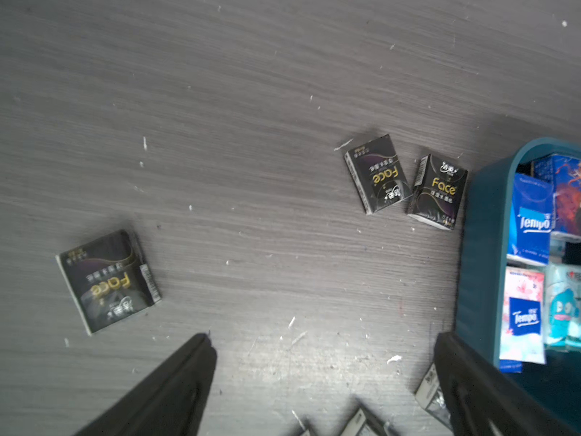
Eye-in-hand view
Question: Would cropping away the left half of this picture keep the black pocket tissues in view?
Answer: yes

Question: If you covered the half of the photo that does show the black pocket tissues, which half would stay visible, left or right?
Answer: left

